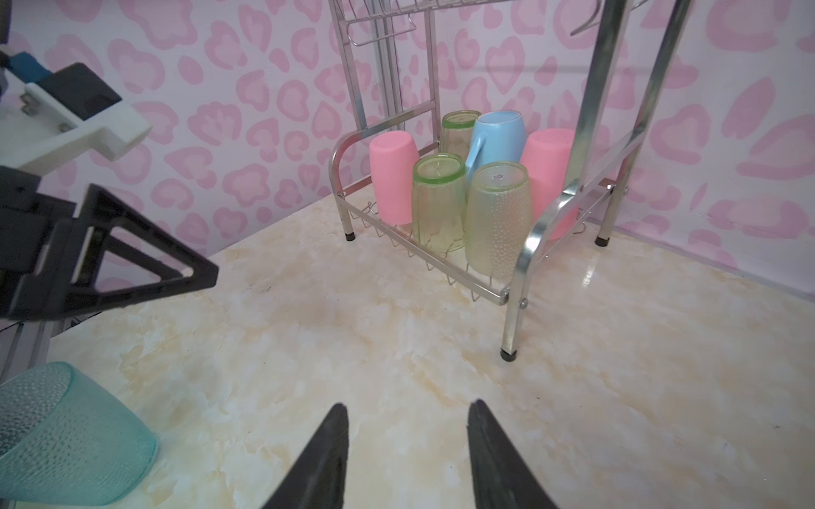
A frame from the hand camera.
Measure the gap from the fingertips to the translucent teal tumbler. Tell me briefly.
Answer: About 0.289 metres straight-line.
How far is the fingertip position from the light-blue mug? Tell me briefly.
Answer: The light-blue mug is 0.350 metres away.
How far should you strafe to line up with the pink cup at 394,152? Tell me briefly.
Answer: About 0.008 metres to the left, I think.
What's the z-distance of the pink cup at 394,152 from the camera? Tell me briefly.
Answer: Approximately 0.358 metres.
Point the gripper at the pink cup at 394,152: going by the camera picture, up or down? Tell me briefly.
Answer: Up, in the image.
